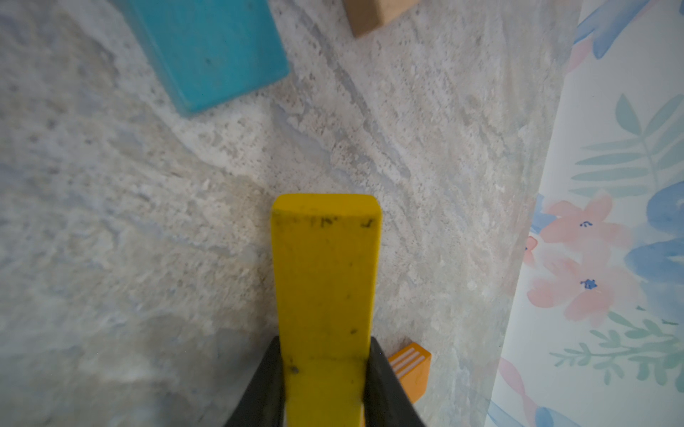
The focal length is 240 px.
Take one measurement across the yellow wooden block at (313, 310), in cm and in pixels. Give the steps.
Actual size ≈ 2.8 cm
Edge pixels: (278, 310), (372, 310)
Apparent size = 372 - 278 = 94 px
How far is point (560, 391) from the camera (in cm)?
30.9
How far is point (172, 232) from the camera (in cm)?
6.7
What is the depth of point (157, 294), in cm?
6.8
